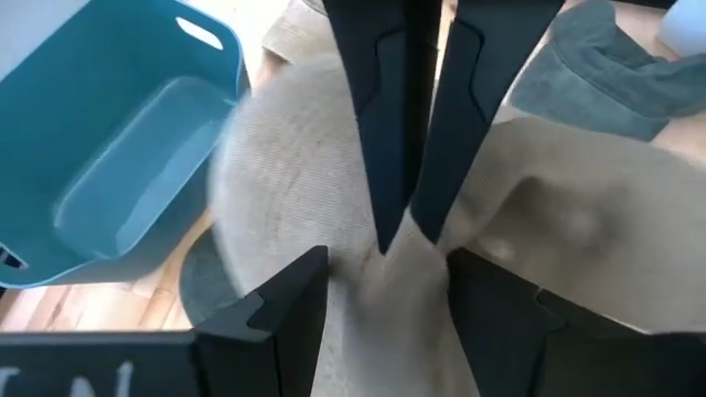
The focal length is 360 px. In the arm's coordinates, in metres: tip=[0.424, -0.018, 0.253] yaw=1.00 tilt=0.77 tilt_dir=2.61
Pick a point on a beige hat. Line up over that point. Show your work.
Beige hat: pixel (579, 211)
Spot straight below the gripper: (388, 264)
Error right in the image ≈ 0.066 m
Error up in the image ≈ 0.020 m
Image right, in the arm's axes = (cos(yaw), sin(yaw)) = (cos(1.00), sin(1.00)) = (0.540, 0.841)
Image up, in the arm's axes = (-sin(yaw), cos(yaw)) = (-0.841, 0.540)
Move = error right · image right + error up · image up = 0.066 · (0.540, 0.841) + 0.020 · (-0.841, 0.540) = (0.019, 0.066) m
New position = tip + move = (0.424, -0.018) + (0.019, 0.066) = (0.443, 0.048) m
Length of the move = √(0.019² + 0.066²) = 0.069 m
Lined up before the move (within 0.02 m)? 0.069 ≥ 0.02, so no
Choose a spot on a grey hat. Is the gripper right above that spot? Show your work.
Grey hat: pixel (597, 86)
Spot straight below the gripper: (388, 264)
Error right in the image ≈ 0.234 m
Error up in the image ≈ 0.235 m
Image right, in the arm's axes = (cos(yaw), sin(yaw)) = (cos(1.00), sin(1.00)) = (0.540, 0.841)
Image up, in the arm's axes = (-sin(yaw), cos(yaw)) = (-0.841, 0.540)
Move = error right · image right + error up · image up = 0.234 · (0.540, 0.841) + 0.235 · (-0.841, 0.540) = (-0.071, 0.324) m
New position = tip + move = (0.424, -0.018) + (-0.071, 0.324) = (0.353, 0.306) m
Length of the move = √((-0.071)² + 0.324²) = 0.332 m
Lined up (within 0.02 m)? 0.332 ≥ 0.02, so no
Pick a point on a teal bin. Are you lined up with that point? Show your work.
Teal bin: pixel (118, 98)
Spot straight below the gripper: (388, 264)
Error right in the image ≈ -0.293 m
Error up in the image ≈ 0.248 m
Image right, in the arm's axes = (cos(yaw), sin(yaw)) = (cos(1.00), sin(1.00)) = (0.540, 0.841)
Image up, in the arm's axes = (-sin(yaw), cos(yaw)) = (-0.841, 0.540)
Move = error right · image right + error up · image up = -0.293 · (0.540, 0.841) + 0.248 · (-0.841, 0.540) = (-0.367, -0.112) m
New position = tip + move = (0.424, -0.018) + (-0.367, -0.112) = (0.057, -0.130) m
Length of the move = √((-0.367)² + (-0.112)²) = 0.384 m
Lined up (within 0.02 m)? 0.384 ≥ 0.02, so no
